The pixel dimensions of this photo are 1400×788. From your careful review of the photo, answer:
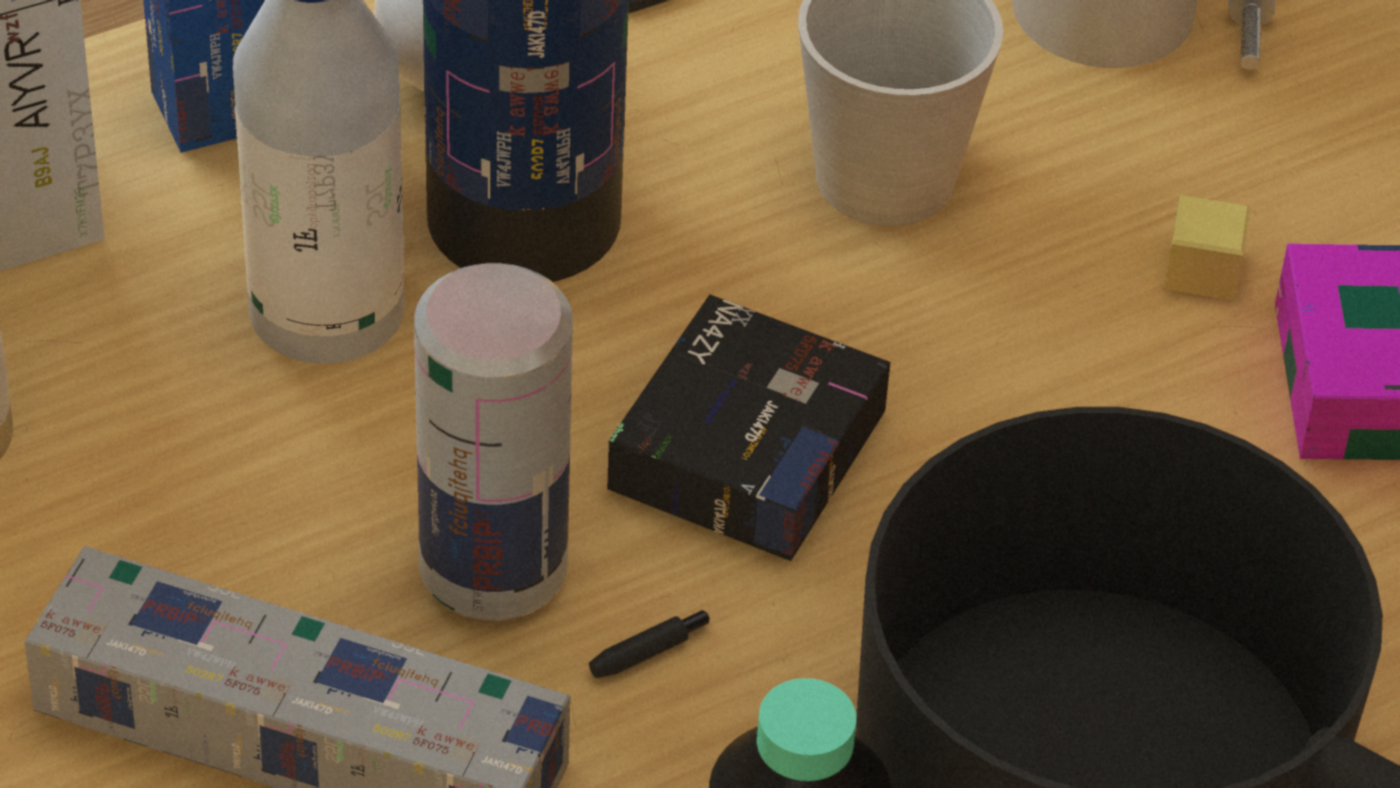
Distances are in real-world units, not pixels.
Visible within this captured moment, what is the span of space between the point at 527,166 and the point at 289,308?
103mm

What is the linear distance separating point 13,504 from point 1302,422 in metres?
0.47

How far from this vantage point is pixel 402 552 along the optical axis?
55.79 inches

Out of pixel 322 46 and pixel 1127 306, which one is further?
pixel 1127 306

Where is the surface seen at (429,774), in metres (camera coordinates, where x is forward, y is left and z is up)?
(1.305, 0.090, -0.126)

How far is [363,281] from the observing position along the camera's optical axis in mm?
1454

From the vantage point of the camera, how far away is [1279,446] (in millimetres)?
1469

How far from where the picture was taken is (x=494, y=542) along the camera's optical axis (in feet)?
4.46

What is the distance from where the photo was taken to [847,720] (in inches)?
47.75

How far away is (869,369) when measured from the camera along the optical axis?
1449 millimetres

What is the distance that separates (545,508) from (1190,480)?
223 millimetres

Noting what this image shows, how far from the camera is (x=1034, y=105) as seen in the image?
1.59 meters

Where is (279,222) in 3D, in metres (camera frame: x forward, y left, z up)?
(1.429, 0.153, 0.062)

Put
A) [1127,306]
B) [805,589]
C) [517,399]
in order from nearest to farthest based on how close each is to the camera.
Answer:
1. [517,399]
2. [805,589]
3. [1127,306]

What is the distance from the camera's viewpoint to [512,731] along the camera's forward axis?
131.4cm

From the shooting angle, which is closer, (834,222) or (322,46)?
(322,46)

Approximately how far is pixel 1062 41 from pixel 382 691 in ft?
1.48
